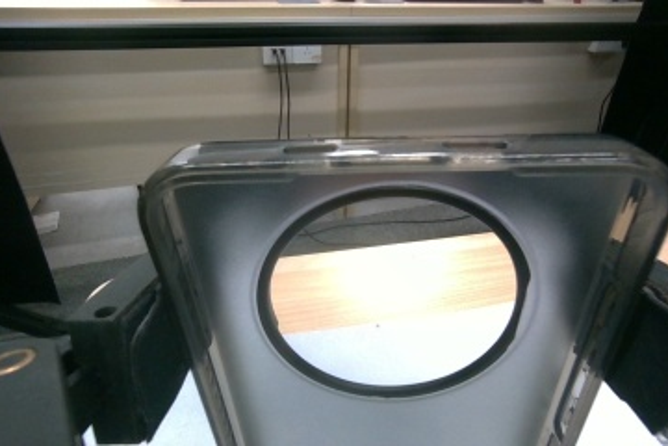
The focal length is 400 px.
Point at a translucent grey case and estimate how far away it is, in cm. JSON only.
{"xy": [572, 196], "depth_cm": 6.2}
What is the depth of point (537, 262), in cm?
6.8
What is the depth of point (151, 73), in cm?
110.0
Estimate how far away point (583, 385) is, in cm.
7.8
